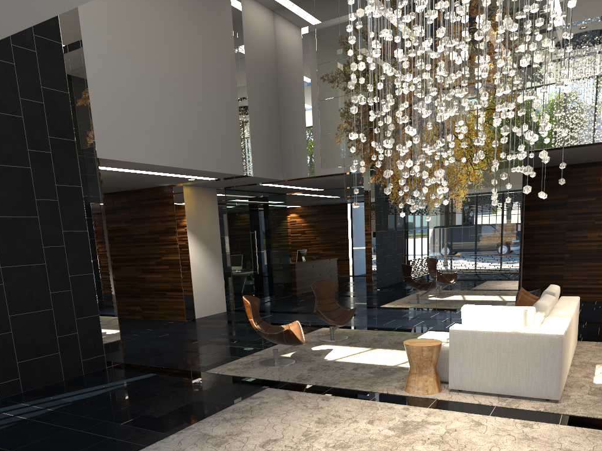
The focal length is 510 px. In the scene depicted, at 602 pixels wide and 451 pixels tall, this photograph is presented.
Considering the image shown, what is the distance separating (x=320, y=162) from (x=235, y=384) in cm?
590

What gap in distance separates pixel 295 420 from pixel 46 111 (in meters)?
4.83

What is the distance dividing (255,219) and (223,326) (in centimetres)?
403

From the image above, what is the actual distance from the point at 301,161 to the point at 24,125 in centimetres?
555

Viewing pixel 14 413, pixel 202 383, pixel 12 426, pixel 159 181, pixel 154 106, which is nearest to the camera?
pixel 12 426

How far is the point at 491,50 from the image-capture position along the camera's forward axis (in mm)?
8186

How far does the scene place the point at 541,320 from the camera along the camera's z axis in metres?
5.31

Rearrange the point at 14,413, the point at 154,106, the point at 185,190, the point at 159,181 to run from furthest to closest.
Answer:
the point at 185,190 → the point at 159,181 → the point at 154,106 → the point at 14,413

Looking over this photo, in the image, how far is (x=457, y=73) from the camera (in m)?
3.25

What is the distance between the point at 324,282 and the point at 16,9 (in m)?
6.23

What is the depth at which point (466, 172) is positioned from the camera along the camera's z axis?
8314 mm

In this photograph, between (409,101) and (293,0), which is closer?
(409,101)

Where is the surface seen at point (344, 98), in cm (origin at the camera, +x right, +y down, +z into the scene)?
(74, -208, 938)

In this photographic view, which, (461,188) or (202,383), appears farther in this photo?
(461,188)

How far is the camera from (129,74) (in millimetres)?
7834

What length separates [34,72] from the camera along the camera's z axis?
6.58 m

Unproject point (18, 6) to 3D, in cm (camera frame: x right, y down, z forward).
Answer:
(-136, -102, 279)

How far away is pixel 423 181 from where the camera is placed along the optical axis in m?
8.66

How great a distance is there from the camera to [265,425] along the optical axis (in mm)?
4297

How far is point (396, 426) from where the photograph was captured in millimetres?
4124

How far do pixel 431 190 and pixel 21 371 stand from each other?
6.46 m

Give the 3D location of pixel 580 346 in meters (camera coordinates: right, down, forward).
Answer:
(3.76, 1.59, 6.70)
